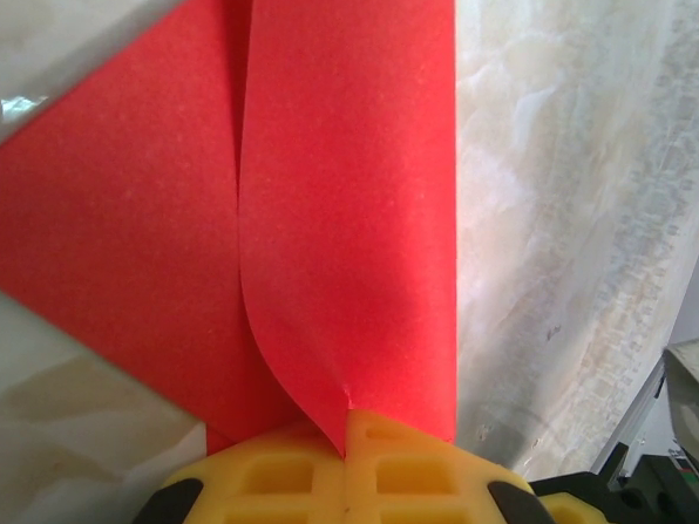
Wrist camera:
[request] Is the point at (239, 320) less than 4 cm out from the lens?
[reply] No.
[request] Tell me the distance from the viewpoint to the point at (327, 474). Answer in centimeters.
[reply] Depth: 6.5 cm.
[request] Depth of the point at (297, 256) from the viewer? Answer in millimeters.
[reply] The point at (297, 256) sits about 68 mm away.
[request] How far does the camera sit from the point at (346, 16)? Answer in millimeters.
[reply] The camera is 60 mm from the point at (346, 16).
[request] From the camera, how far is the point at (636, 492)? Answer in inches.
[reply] Depth: 5.5 in.
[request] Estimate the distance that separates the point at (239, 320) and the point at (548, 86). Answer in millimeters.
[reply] I'd say 100 mm.
